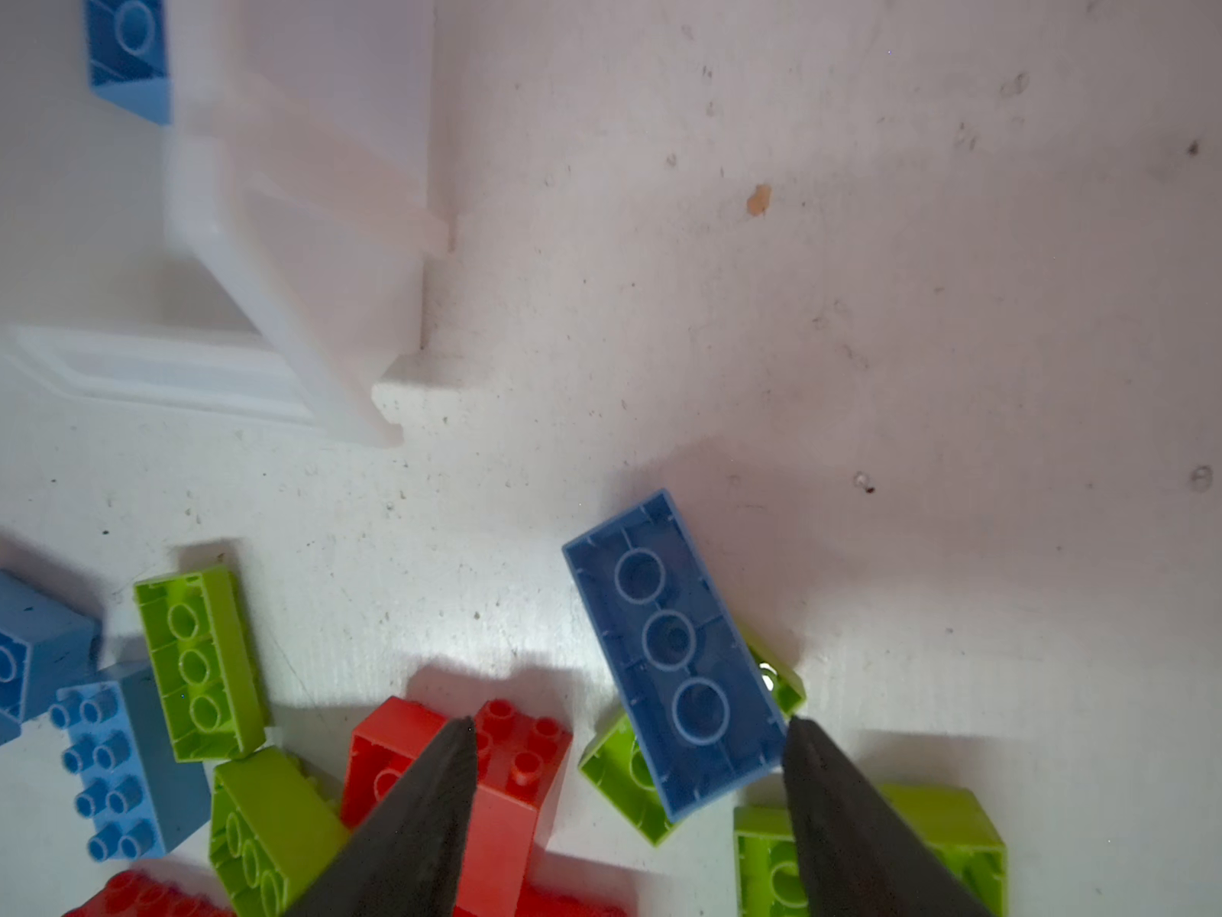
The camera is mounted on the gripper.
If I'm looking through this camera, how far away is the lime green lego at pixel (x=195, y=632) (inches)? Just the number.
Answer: 7
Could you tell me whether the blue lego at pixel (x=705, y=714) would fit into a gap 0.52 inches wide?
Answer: No.
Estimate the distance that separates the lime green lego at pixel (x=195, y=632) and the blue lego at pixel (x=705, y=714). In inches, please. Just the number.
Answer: 7
